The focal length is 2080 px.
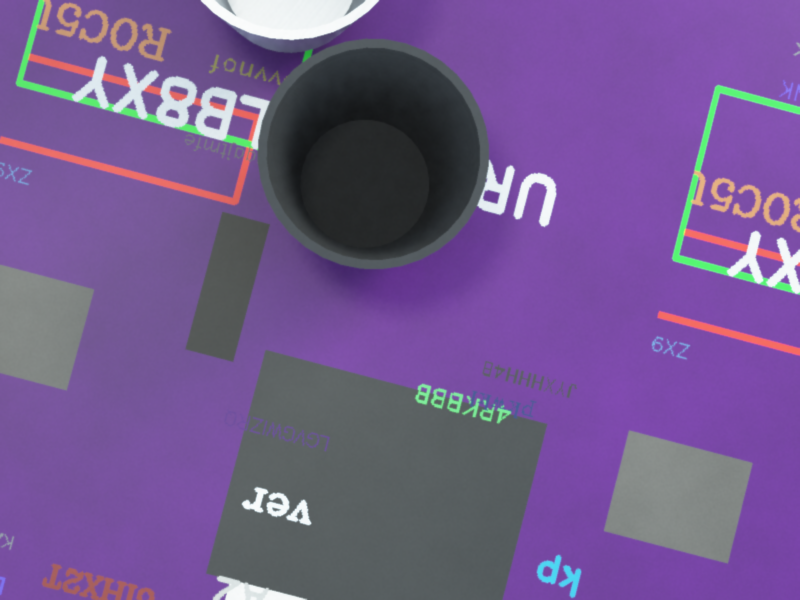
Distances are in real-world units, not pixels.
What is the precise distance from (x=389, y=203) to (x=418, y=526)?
0.391 feet

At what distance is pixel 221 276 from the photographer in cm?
76.6

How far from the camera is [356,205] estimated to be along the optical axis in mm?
766

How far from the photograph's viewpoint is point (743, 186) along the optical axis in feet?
2.553

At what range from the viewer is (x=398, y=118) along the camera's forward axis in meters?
0.757

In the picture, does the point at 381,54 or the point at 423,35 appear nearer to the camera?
the point at 381,54

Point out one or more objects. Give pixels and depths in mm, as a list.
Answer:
- cup (373, 153): 768 mm

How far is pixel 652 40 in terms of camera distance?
0.780 meters

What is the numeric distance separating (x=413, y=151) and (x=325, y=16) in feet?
0.196

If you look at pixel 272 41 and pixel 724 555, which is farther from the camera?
pixel 724 555

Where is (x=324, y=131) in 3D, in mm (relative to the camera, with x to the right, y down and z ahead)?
(-28, -62, 764)

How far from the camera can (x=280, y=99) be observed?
2.243 feet

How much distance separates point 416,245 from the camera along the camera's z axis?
2.307 feet

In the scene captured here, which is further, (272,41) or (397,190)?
(397,190)

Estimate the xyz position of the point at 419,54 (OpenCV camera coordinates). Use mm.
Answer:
(6, -81, 687)

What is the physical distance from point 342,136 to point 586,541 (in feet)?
0.571

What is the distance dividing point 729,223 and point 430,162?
0.115 meters

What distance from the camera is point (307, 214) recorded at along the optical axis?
760 millimetres
